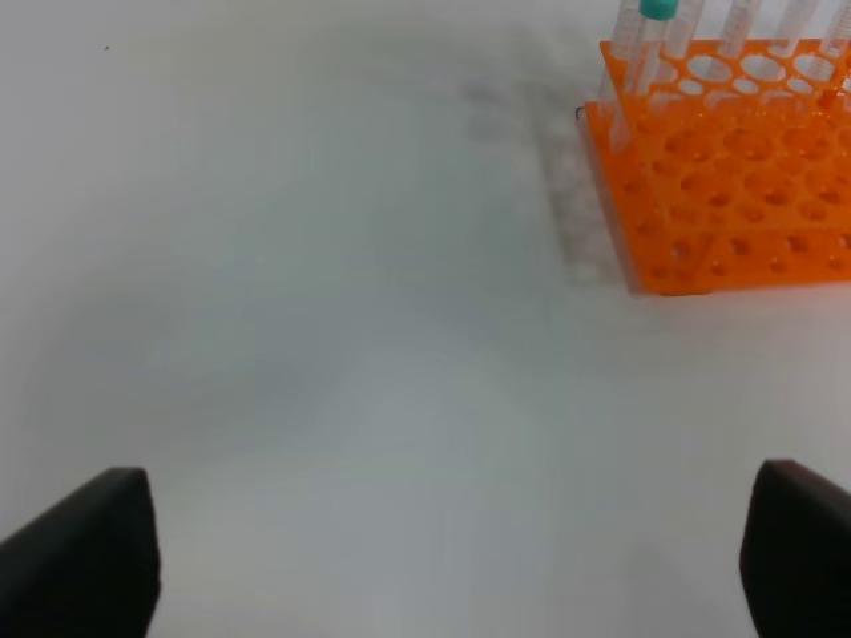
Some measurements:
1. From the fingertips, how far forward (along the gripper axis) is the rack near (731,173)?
around 28.4cm
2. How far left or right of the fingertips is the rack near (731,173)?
14.0cm right
